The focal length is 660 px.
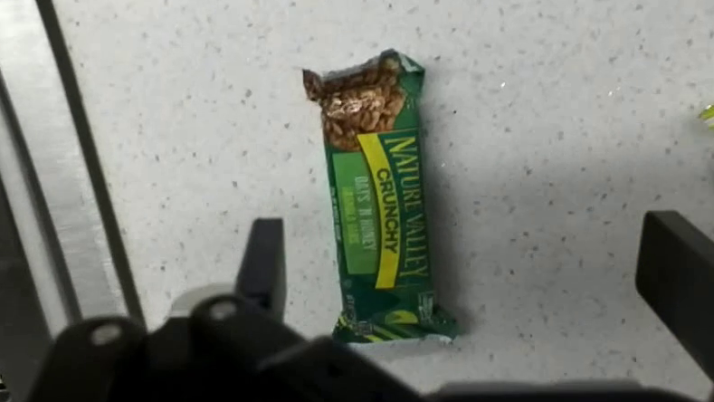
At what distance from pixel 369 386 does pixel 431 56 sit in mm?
208

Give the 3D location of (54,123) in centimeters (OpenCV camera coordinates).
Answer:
(-13.6, -3.5, 29.3)

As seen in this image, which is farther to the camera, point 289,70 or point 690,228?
point 289,70

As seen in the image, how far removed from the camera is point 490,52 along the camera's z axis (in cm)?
27.6

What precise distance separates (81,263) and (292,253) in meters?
0.100

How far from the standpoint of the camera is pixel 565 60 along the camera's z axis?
27.6 centimetres

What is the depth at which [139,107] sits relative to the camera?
29.0 centimetres

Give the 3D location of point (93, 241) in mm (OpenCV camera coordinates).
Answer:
(-123, 19, 306)

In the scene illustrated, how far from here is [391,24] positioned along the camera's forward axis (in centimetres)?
27.5

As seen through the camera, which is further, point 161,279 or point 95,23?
point 161,279

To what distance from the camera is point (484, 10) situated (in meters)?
0.272

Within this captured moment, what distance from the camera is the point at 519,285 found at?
0.996 feet

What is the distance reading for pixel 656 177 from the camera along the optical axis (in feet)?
0.942

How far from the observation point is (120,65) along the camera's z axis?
285 mm

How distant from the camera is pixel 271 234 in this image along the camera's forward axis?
0.481 ft

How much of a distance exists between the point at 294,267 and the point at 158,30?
12.1cm

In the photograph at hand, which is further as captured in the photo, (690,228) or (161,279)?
(161,279)

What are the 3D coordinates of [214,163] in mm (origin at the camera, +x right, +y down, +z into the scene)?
(-64, -17, 295)

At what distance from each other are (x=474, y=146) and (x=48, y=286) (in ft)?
0.693

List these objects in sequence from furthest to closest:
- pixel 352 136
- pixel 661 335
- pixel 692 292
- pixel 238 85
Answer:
pixel 661 335 → pixel 238 85 → pixel 352 136 → pixel 692 292

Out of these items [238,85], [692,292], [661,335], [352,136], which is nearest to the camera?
[692,292]

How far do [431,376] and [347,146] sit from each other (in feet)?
0.406

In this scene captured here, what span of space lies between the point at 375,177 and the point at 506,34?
0.081 m
